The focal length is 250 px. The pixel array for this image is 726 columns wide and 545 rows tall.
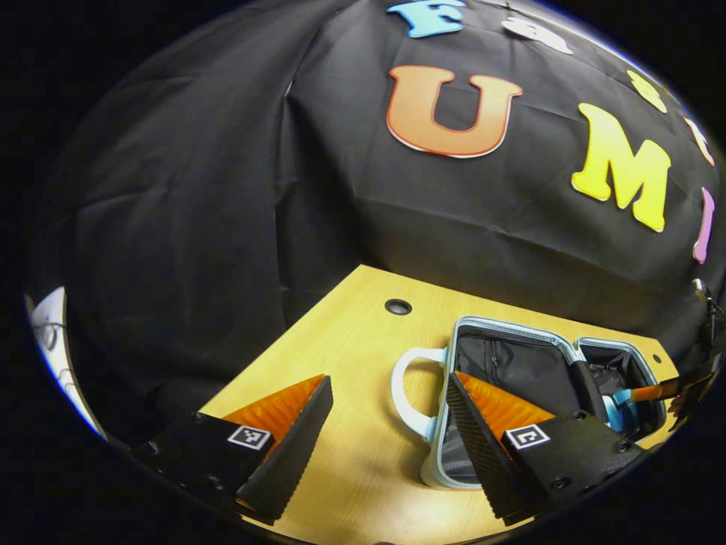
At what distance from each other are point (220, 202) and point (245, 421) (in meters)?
0.495

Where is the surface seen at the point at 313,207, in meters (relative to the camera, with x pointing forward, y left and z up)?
(0.539, 0.120, 0.174)

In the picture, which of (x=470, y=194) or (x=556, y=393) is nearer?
(x=556, y=393)

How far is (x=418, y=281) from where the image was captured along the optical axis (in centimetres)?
53.5

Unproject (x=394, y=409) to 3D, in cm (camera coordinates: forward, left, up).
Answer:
(22.2, -2.9, -17.0)

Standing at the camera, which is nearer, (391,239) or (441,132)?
(441,132)

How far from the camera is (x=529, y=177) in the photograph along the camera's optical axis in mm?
361

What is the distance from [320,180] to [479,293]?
0.470 m

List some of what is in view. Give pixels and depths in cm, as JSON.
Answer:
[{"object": "black cloth wall", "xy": [200, 189], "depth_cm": 38.3}]

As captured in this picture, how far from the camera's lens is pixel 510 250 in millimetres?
433

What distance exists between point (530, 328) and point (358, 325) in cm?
27.2

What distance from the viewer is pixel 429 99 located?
0.368m

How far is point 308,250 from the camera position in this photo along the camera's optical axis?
59.1cm

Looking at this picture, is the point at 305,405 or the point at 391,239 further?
the point at 391,239

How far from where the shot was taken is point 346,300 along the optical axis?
0.421m

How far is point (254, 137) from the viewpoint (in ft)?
1.349

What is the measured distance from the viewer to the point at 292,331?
323mm

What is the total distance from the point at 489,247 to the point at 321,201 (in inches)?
15.49
